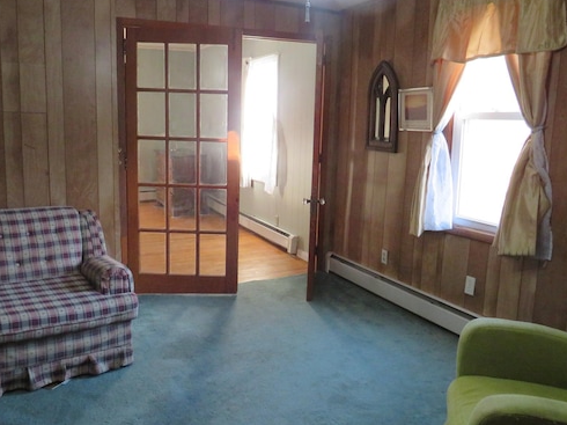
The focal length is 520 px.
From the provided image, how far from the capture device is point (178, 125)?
405cm

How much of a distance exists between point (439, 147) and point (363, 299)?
138 cm

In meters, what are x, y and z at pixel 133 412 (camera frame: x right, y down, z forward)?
(-0.73, 0.97, 2.55)

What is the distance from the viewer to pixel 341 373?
119 inches

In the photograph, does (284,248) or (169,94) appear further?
(284,248)

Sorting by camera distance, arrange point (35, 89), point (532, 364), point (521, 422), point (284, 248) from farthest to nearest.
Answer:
point (284, 248) → point (35, 89) → point (532, 364) → point (521, 422)

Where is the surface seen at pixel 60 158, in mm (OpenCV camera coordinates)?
(-1542, -377, 3601)

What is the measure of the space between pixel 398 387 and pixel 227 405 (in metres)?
0.94

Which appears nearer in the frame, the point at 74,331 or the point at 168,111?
the point at 74,331

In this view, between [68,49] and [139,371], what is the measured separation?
219cm

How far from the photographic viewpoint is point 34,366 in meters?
2.71

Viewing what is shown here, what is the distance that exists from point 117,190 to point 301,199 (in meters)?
2.13

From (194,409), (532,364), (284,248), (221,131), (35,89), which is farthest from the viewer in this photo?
(284,248)

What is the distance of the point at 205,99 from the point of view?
4063 mm

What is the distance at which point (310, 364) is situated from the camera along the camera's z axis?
313cm

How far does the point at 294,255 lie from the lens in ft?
18.0

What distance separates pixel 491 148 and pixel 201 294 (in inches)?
95.5

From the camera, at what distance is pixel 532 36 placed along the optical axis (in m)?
2.88

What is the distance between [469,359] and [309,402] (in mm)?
924

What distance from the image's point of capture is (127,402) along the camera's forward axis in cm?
265

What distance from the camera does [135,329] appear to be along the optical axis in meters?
3.54

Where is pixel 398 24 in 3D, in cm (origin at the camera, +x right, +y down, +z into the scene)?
(88, -143, 399)

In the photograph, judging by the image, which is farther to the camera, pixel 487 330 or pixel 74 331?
pixel 74 331
